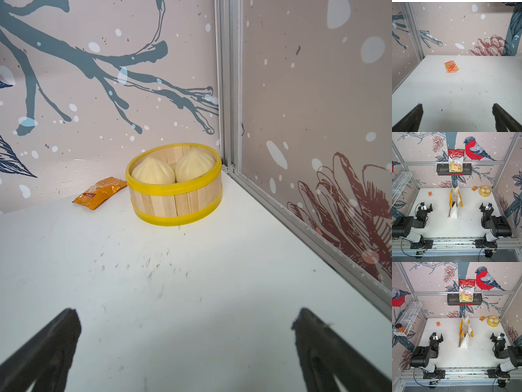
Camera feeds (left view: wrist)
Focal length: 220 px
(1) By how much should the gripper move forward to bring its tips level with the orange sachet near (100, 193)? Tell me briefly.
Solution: Around 12.5 in forward.
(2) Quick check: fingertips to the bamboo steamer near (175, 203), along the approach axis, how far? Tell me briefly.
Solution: Approx. 8.8 in.
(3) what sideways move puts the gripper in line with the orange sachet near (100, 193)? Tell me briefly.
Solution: 6.5 in left, more or less.
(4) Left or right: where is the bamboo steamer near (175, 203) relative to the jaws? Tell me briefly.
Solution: Left.
